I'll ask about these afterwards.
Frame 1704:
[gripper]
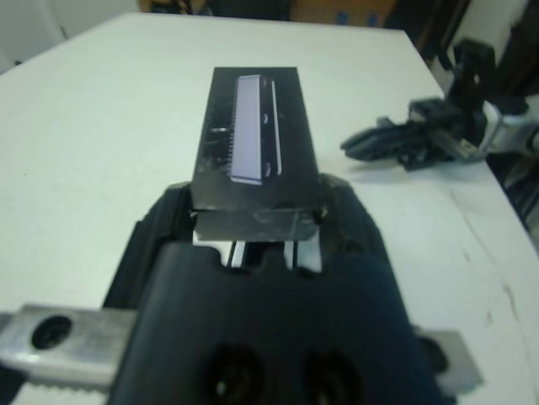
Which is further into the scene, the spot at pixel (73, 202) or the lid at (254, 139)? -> I'd go with the spot at pixel (73, 202).
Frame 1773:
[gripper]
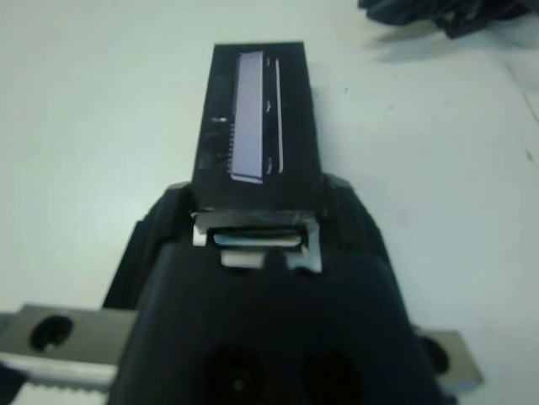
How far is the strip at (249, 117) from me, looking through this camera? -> I'd estimate 12.0 centimeters.
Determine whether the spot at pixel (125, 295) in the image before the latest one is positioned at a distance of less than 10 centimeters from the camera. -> Yes
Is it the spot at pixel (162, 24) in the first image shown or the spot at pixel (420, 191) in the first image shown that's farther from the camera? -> The spot at pixel (162, 24) in the first image shown is further.
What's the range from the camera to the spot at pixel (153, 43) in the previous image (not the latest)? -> The depth is 58.3 centimeters.
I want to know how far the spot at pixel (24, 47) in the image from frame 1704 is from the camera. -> Estimated at 208.0 centimeters.
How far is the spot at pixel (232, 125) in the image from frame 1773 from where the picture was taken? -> 11.8 centimeters or so.
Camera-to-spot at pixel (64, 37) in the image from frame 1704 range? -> Close to 235.7 centimeters.
